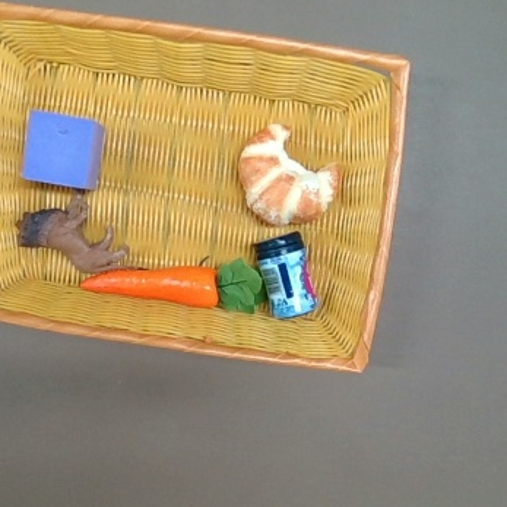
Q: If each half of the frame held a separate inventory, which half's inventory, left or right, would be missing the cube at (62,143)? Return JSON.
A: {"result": "right"}
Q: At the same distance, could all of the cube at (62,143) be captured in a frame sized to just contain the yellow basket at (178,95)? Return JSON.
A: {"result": "yes"}
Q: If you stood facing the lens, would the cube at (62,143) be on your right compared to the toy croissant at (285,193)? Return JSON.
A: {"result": "yes"}
